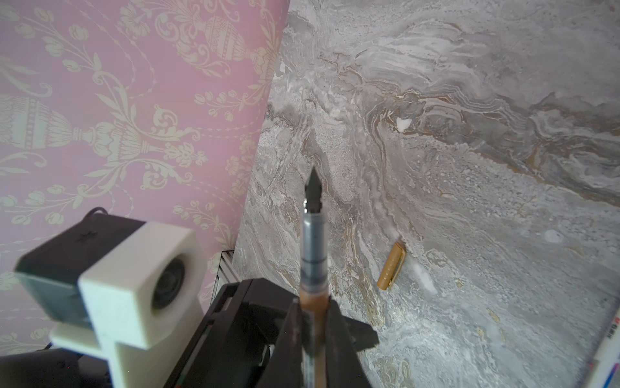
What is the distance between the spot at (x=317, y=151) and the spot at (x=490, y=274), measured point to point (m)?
0.288
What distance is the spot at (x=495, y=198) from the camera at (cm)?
21.0
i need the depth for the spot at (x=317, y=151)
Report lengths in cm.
40.2
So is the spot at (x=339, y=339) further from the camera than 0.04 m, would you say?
Yes.
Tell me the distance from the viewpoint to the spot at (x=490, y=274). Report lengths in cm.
20.7
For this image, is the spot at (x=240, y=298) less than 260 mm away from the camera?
Yes.
